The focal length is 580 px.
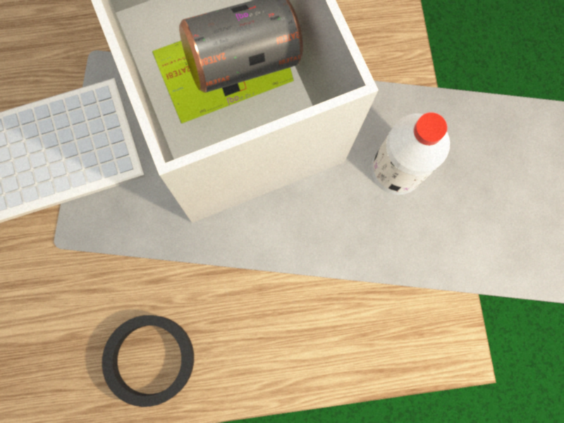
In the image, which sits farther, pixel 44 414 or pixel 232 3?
pixel 232 3

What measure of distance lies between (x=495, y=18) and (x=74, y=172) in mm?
1407

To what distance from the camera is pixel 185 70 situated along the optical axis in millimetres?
634

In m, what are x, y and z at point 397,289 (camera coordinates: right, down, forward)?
(0.137, 0.092, 0.693)

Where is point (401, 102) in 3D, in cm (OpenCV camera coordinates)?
(15.1, -13.8, 73.7)

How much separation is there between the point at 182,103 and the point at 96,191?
0.154 meters

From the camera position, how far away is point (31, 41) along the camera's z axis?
74.3cm

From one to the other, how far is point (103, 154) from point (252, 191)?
0.608 ft

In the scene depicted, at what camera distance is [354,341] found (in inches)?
26.75

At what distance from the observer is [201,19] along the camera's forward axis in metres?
0.564

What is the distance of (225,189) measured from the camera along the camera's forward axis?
616mm

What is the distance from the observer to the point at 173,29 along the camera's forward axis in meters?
0.745

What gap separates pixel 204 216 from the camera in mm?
695

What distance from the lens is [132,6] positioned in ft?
2.460

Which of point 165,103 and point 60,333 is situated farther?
point 165,103

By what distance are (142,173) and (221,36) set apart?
0.704 feet

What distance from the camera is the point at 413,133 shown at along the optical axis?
585 mm

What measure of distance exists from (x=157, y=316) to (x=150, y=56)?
325mm

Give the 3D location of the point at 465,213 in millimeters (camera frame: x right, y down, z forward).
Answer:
(224, 2, 711)

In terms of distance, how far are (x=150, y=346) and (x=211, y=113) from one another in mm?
288
